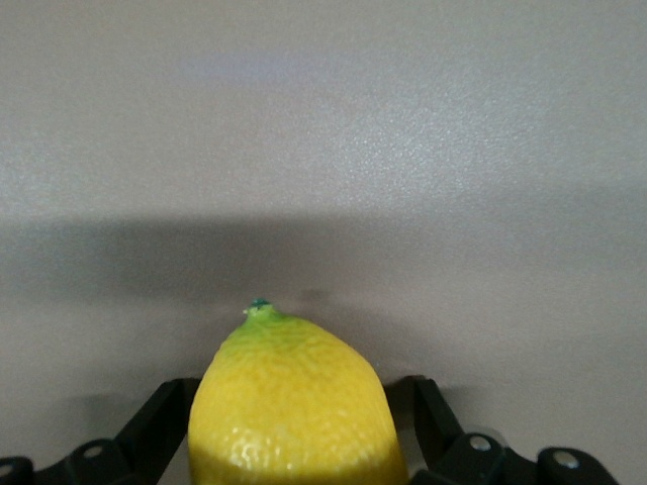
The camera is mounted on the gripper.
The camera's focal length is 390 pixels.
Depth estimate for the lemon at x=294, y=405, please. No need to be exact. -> 96 mm.
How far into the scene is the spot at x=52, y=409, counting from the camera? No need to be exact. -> 145 mm.
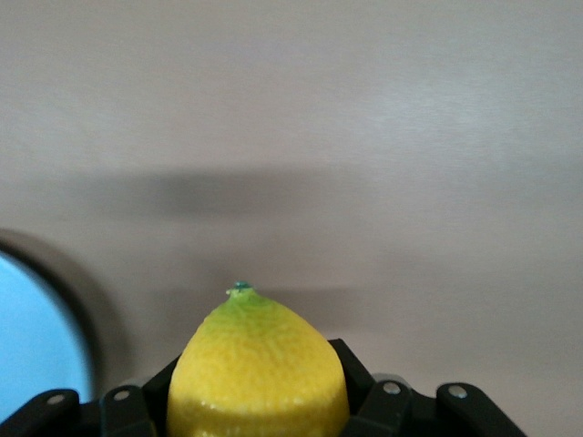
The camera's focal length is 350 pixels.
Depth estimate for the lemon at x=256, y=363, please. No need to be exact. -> 99 mm.
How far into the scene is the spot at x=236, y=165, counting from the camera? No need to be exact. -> 224 mm.
